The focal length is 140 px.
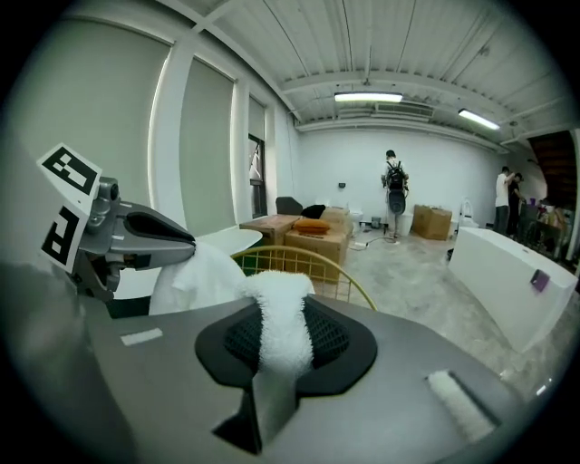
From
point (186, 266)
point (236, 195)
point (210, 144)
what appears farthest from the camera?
point (236, 195)

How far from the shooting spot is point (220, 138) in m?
1.377

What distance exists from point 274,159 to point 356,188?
2195 mm

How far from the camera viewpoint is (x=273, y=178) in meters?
2.399

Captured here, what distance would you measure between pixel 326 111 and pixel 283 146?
160.2 centimetres

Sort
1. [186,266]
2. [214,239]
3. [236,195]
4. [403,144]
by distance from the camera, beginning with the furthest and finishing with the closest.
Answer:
[403,144]
[236,195]
[214,239]
[186,266]

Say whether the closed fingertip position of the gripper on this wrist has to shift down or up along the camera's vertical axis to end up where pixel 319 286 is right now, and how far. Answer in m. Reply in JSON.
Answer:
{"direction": "down", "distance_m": 0.521}

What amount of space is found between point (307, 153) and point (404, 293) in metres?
3.665

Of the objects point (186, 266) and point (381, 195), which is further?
point (381, 195)

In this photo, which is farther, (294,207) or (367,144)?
(367,144)

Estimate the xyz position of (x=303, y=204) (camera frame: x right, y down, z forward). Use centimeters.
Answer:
(34.3, -64.9, 386.1)

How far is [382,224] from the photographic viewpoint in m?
3.155

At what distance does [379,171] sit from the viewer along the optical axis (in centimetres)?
291.3

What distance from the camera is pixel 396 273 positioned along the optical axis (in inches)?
51.79

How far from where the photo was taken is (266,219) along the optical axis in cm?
165.6

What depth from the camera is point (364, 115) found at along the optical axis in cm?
235.5

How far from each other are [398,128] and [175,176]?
440.5cm

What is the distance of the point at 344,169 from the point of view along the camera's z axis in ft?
10.602

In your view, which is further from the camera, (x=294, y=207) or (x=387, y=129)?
(x=387, y=129)

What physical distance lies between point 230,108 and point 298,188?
95.52 inches

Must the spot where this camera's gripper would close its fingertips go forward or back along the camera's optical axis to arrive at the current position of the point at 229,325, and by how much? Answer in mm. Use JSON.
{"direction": "back", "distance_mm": 46}

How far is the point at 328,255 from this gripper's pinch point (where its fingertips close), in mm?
1157

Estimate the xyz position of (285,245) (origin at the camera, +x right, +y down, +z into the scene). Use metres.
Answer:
(-0.053, 0.185, 1.385)

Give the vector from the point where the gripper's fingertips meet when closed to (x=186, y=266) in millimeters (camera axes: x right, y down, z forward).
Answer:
(-109, -9, 20)

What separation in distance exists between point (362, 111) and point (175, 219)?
3.882m

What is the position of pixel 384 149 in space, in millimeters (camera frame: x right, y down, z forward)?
(2304, -1921, 2713)

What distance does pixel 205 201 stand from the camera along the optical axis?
51.99 inches
